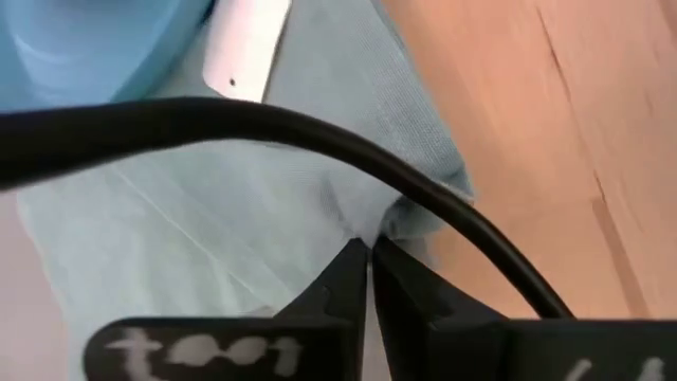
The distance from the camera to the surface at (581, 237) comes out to 11 cm.
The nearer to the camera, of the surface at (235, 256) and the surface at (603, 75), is the surface at (603, 75).
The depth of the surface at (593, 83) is 11 cm.
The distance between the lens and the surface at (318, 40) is 13 cm.
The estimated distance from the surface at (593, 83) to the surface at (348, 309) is 11 cm.
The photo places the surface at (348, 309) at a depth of 6 cm.
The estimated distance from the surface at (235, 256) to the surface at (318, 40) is 9 cm.
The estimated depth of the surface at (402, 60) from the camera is 12 cm.
